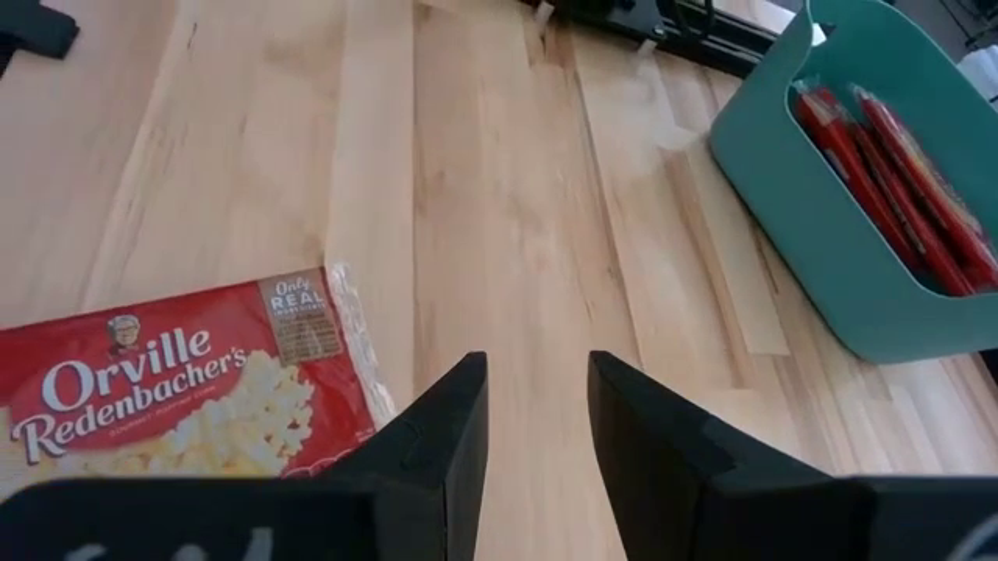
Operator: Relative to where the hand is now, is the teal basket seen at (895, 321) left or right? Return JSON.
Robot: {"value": "right"}
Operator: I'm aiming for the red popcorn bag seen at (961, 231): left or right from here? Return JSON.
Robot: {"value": "right"}
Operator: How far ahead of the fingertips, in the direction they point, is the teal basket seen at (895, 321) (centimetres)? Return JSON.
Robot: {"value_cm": 21.3}
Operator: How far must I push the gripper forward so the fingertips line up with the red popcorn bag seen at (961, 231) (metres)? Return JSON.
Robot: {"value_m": 0.241}
